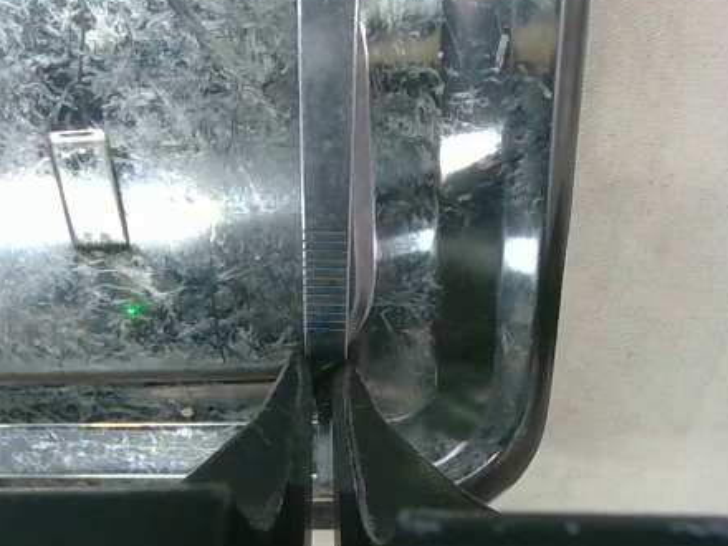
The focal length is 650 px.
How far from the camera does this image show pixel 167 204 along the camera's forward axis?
13.2 centimetres

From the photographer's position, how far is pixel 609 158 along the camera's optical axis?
5.04 inches

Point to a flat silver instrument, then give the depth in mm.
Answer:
[328, 144], 118 mm

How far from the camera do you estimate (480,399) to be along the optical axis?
5.80 inches

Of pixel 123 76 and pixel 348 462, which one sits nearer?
pixel 348 462

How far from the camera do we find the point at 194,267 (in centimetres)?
13.7

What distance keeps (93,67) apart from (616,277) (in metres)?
0.11

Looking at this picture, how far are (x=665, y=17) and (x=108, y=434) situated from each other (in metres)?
0.15

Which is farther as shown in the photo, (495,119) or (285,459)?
(495,119)

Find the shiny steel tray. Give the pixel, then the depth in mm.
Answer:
(35, 111), 125 mm

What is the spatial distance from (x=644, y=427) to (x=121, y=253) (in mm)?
124

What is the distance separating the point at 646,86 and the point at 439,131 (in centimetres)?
3.8

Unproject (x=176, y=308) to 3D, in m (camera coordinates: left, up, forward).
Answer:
(0.041, -0.008, 0.141)

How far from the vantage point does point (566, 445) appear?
0.507 ft

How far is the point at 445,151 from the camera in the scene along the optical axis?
0.13 m

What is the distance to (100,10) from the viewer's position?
11.8 cm

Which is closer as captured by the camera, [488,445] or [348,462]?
[348,462]

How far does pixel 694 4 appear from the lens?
11.7cm

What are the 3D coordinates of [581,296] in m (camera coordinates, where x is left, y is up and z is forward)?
(-0.046, -0.005, 0.139)
